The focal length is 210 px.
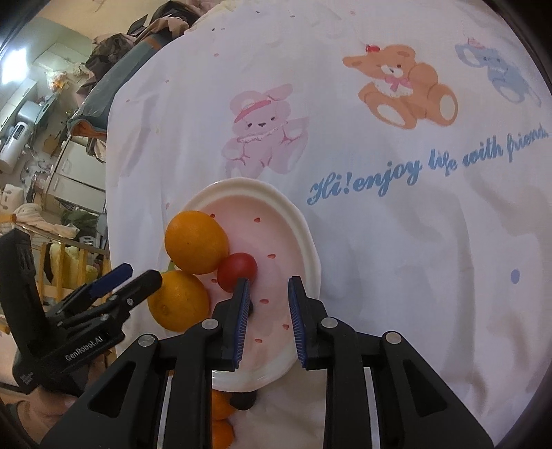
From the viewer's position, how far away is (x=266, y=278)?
18.2 cm

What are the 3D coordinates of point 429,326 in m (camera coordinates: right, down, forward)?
(0.106, 0.063, 0.099)

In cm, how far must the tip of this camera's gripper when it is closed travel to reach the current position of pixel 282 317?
4.8

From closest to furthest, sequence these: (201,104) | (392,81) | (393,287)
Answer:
1. (393,287)
2. (392,81)
3. (201,104)

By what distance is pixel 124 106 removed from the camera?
336 millimetres

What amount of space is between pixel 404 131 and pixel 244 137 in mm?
174

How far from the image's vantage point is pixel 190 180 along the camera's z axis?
257 mm

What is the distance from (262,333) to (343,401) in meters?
0.139

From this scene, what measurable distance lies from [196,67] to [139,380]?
0.512 m

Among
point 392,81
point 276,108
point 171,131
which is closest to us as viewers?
point 392,81

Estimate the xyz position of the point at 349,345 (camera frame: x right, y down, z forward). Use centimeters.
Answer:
(2.8, 4.0, 6.2)

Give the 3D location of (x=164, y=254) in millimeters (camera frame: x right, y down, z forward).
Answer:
(-123, 29, 232)

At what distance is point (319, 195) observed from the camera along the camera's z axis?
16.5cm

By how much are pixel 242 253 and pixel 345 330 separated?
12.0 cm

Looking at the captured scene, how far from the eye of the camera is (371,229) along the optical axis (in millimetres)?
139

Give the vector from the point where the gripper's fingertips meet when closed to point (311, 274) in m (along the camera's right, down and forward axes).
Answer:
(0.028, -0.006, 0.011)

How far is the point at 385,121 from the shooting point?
0.478 ft

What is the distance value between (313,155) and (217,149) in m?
0.131

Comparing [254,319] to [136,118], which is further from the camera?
[136,118]

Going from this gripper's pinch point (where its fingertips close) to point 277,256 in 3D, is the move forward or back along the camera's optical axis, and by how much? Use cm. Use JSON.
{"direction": "forward", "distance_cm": 5.0}

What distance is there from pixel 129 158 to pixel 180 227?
0.913 ft

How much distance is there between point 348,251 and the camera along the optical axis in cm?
14.5

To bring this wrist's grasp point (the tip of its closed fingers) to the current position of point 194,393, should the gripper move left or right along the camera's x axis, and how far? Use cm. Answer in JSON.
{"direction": "left", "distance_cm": 2.2}

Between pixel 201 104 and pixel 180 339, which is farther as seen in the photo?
pixel 201 104

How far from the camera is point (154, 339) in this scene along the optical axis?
0.214 ft

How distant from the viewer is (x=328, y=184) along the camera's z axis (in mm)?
163

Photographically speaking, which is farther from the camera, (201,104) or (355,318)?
(201,104)
